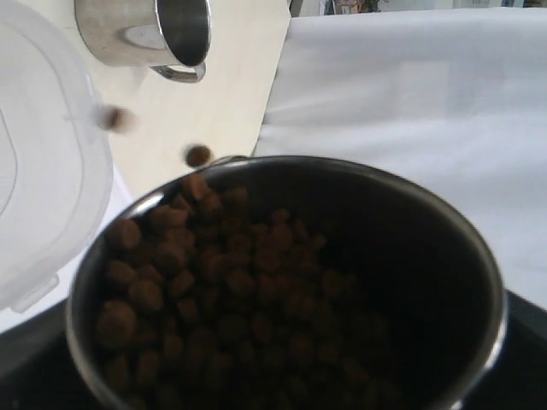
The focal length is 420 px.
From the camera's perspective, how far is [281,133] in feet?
2.331

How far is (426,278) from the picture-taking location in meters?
0.101

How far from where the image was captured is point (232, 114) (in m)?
0.622

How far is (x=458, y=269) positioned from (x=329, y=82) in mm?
665

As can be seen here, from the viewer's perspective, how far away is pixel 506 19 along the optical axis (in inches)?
25.43

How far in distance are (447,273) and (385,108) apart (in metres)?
0.599

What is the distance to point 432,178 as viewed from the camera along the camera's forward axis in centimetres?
59.7

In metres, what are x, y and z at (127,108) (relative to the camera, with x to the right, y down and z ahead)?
(-0.140, -0.077, 0.407)

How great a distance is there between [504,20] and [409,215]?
68.2cm

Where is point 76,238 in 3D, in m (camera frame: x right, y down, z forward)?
(-0.064, 0.016, 0.138)

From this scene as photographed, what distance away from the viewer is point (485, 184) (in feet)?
1.882

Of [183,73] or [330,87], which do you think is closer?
[183,73]

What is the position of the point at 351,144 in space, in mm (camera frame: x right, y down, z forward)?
(122, -68, 654)

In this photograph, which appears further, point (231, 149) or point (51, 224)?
point (231, 149)

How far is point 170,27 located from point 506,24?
523 mm

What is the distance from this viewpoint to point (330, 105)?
0.701m

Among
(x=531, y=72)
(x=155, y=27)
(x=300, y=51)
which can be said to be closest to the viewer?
(x=155, y=27)

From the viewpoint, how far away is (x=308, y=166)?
0.114 metres

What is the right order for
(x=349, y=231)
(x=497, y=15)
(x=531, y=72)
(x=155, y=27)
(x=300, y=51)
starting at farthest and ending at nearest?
1. (x=300, y=51)
2. (x=497, y=15)
3. (x=531, y=72)
4. (x=155, y=27)
5. (x=349, y=231)

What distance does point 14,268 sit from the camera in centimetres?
13.5

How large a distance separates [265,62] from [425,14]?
275 mm

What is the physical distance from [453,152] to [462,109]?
6.8 centimetres
